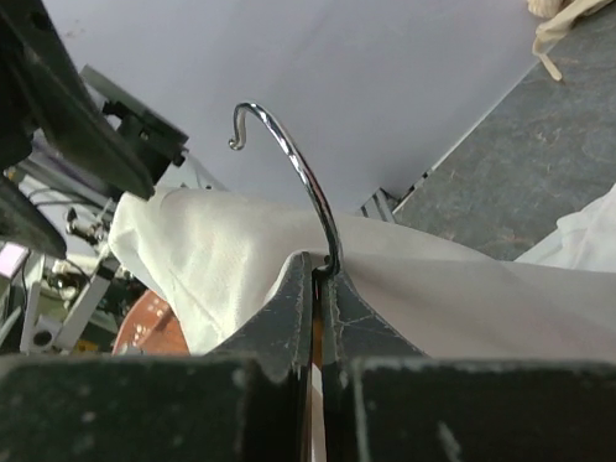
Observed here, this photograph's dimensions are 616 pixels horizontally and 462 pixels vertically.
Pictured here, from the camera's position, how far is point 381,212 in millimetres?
796

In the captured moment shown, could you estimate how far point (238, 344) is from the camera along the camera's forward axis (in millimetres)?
82

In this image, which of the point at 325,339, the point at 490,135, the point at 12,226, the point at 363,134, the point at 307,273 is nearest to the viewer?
the point at 325,339

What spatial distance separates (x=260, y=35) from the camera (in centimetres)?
69.8

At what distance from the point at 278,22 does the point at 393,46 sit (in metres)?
0.18

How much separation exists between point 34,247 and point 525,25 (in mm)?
757

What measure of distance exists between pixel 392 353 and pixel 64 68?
0.18 m

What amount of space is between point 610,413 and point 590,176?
53.9 cm

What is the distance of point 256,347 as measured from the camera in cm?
8.0

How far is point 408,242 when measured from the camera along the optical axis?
0.711 ft

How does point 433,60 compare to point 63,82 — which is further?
point 433,60

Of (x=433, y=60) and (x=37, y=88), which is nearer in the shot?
(x=37, y=88)

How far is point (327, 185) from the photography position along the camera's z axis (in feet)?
2.74

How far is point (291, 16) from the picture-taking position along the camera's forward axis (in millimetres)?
687

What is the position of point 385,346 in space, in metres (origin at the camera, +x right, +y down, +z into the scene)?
(0.013, 0.019, 0.080)

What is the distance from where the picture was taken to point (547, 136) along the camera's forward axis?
0.57m

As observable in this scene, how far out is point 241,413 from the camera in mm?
33

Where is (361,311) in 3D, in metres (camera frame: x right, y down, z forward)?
(0.011, 0.016, 0.097)

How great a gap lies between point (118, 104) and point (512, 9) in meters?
0.58

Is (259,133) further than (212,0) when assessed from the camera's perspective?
Yes

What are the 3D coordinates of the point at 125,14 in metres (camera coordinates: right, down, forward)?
(-0.255, -0.303, 0.669)

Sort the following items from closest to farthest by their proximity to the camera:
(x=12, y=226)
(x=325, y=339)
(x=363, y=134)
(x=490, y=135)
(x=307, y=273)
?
(x=325, y=339), (x=307, y=273), (x=12, y=226), (x=490, y=135), (x=363, y=134)

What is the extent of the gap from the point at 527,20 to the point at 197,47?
50.0 cm
